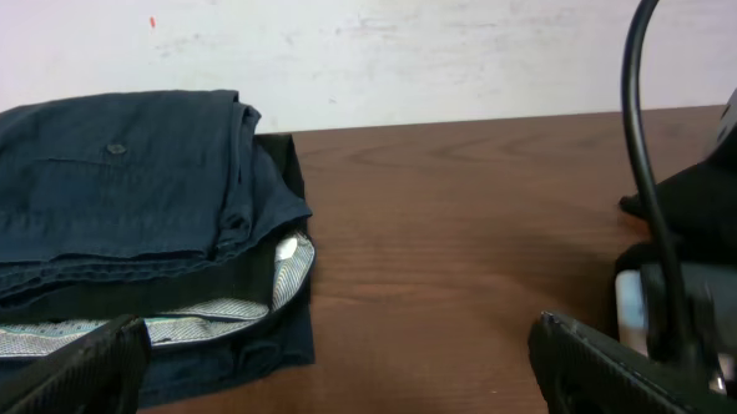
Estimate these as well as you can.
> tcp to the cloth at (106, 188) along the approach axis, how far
About 0.193 m, forward only.
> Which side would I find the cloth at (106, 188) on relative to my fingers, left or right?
Hmm, left.
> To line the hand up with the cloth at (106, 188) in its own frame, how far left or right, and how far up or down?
You'd move 0.171 m to the left and 0.057 m down.
